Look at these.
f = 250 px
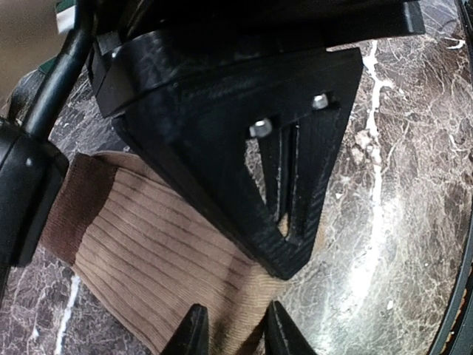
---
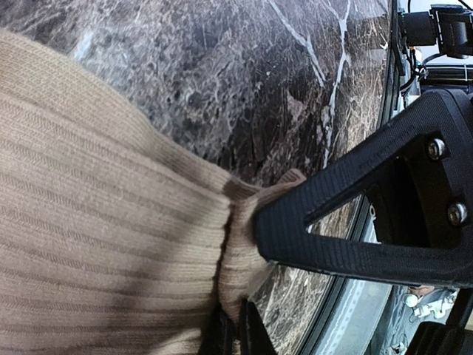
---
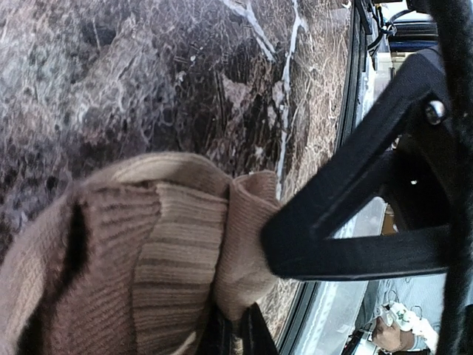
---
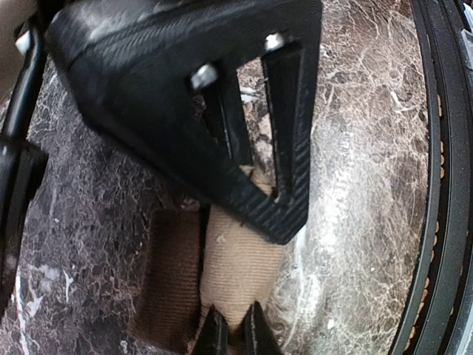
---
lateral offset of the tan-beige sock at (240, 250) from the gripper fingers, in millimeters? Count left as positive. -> -1
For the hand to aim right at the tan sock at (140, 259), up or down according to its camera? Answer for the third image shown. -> up
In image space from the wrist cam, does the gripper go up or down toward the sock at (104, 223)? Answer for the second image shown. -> up
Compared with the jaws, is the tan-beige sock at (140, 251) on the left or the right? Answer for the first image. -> left
